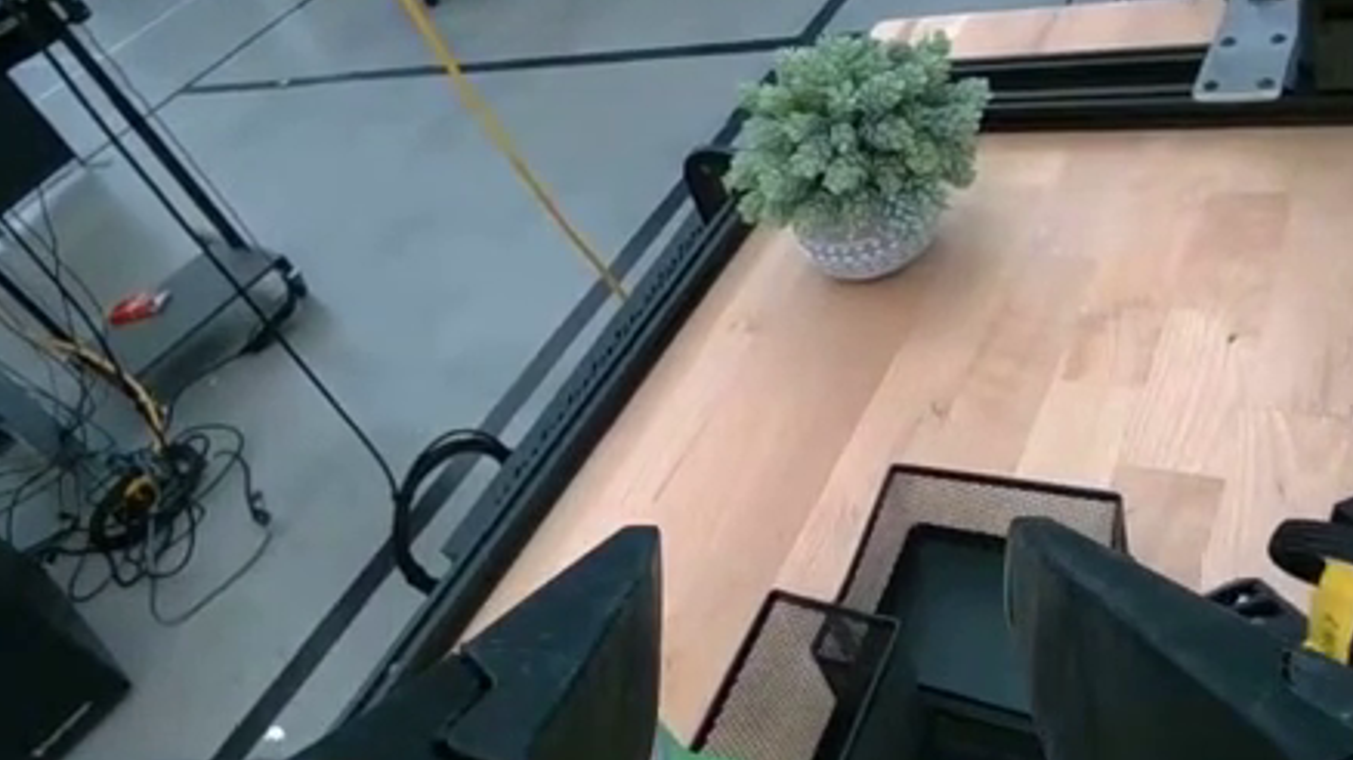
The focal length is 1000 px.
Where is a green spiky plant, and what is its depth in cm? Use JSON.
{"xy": [860, 137], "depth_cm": 56.9}
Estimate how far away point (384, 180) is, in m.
3.304
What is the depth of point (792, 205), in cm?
58.5
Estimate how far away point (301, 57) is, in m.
4.636
